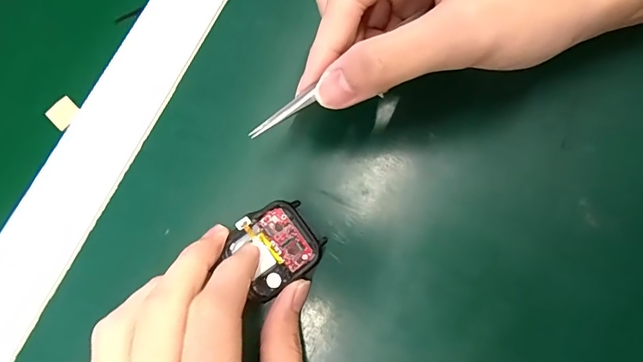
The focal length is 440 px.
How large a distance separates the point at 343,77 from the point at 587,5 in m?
0.107

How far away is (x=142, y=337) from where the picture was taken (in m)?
0.162

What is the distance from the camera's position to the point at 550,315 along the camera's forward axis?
212 mm

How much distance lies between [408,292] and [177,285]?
108 millimetres

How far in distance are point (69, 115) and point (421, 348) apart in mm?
225

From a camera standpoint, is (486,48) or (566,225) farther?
(566,225)

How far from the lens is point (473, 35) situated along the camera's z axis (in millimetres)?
167

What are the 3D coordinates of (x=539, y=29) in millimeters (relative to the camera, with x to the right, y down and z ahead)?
(89, -62, 178)

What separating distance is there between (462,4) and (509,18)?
1.9 centimetres

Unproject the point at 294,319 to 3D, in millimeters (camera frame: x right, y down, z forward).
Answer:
(-12, 63, 197)

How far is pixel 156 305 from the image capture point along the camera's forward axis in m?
0.169

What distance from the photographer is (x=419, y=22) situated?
176 mm

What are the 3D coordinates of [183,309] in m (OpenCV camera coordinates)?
(-0.054, 0.050, 0.171)

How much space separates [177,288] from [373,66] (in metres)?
0.119

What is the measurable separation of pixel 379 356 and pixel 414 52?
0.138 meters

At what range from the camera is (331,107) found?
0.195m

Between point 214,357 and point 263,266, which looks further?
point 263,266

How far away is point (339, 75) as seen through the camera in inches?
7.37

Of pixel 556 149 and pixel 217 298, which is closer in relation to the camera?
pixel 217 298

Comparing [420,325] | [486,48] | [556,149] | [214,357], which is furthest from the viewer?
[556,149]

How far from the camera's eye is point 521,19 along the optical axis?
0.560 ft

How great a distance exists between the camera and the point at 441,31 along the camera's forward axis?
16.8cm

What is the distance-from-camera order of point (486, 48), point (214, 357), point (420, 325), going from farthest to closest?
point (420, 325)
point (486, 48)
point (214, 357)
